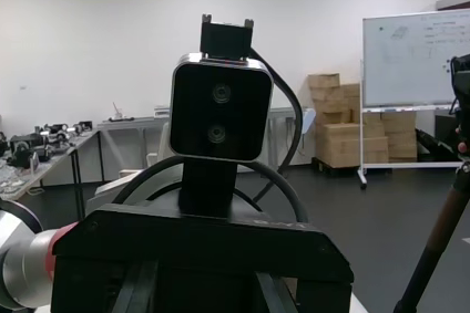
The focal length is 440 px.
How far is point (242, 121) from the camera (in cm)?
18.4
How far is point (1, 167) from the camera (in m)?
2.774
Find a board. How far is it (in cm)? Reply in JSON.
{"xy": [401, 60], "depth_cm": 432.5}
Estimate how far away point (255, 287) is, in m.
0.162
